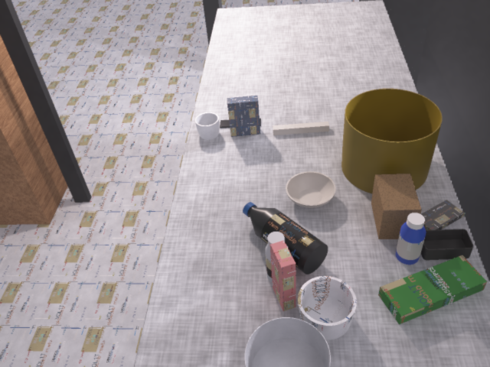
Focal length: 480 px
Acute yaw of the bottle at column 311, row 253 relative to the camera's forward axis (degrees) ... 37 deg
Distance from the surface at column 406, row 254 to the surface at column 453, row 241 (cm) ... 12.2 centimetres
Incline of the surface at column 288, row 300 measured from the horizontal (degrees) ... 90 deg
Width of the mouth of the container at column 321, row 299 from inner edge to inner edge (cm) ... 9.0 centimetres
